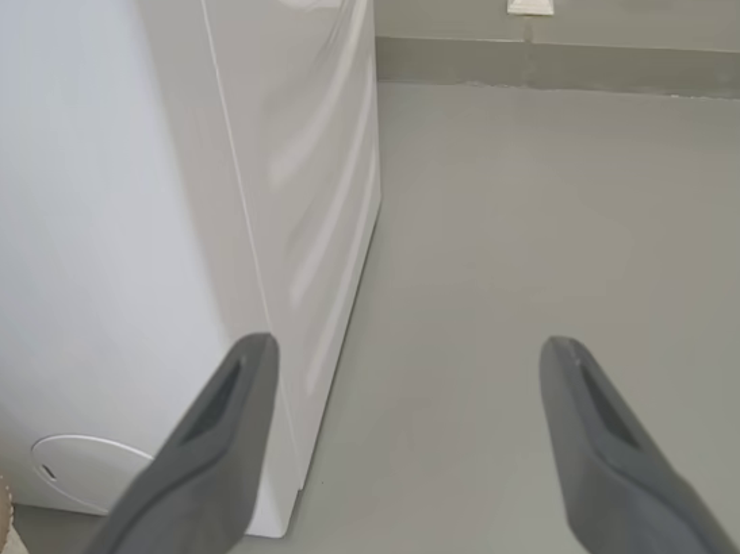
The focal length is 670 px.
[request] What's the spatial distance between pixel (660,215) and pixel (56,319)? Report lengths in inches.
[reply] About 26.8in.
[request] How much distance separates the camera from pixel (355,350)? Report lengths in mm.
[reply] About 642mm.
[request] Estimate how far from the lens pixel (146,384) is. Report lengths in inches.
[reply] About 14.4in.
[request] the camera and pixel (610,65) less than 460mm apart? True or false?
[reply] False.
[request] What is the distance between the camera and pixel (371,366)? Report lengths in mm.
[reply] About 625mm.
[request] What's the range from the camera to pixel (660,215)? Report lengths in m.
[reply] About 0.788m.
